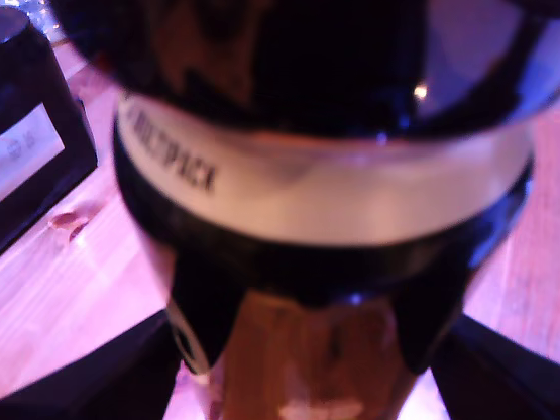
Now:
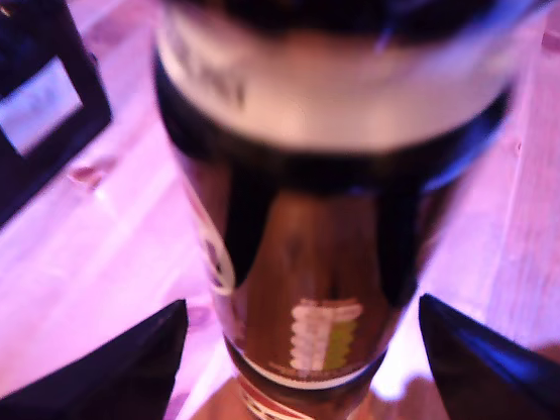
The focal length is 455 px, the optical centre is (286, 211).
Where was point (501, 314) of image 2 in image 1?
hidden
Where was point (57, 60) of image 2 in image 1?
[41, 106]
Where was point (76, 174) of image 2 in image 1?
[56, 220]
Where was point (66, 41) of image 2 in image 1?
[50, 87]
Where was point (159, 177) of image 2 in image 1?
hidden
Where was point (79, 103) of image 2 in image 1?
[62, 148]
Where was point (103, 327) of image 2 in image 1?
hidden
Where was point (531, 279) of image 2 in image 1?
[534, 330]
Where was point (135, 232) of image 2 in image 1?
[116, 283]
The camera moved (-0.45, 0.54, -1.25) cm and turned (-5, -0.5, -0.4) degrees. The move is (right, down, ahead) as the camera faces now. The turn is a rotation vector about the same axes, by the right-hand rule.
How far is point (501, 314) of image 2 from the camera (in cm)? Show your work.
Match in image 1: hidden, so can't triangulate
Depth ≈ 28.3 cm
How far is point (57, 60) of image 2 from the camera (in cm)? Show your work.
Match in image 1: (41, 106)
Lens distortion: small
With the camera's turn undone = (41, 106) rotated by (5, 0.5, 0.4) degrees = (41, 62)
Shift in x = 41 - 57 = -16 px
Pixels from centre = 41 - 286 = -245 px
Depth = (focal length · move right - pixels from centre · move ahead) / shift = (455 · (-0.45) - (-245) · (-1.25)) / (-16) = (-204.75 - 306.25) / (-16) = -511 / (-16) = 31.9 cm
